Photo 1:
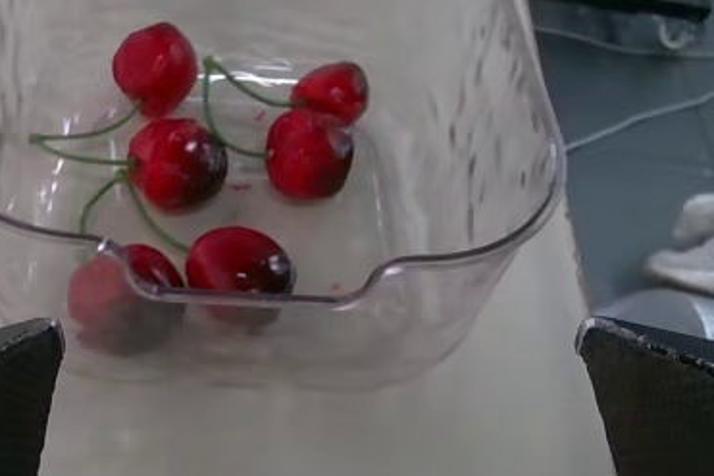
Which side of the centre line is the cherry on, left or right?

left

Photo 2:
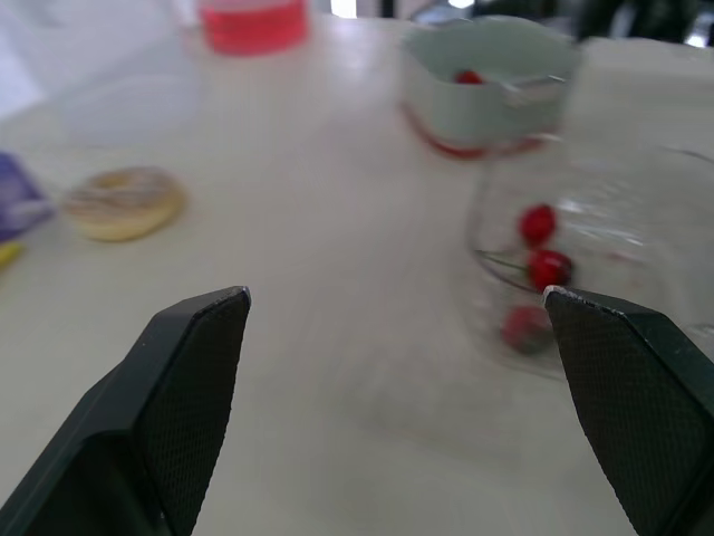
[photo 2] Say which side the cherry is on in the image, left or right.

right

